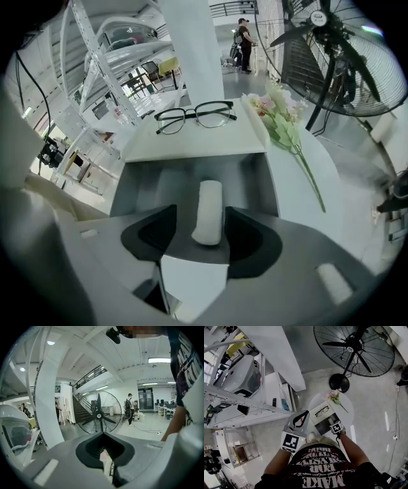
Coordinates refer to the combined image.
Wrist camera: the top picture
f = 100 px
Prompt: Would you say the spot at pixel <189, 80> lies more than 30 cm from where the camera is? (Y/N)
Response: Y

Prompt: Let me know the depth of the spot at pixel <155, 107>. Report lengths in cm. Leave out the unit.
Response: 58.3

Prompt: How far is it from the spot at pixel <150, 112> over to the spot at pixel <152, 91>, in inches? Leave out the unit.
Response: 122.6

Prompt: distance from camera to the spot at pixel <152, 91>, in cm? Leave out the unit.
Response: 254.2

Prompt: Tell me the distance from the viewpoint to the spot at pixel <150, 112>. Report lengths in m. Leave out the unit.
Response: 0.535

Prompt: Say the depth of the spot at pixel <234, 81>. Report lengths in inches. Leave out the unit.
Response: 66.0

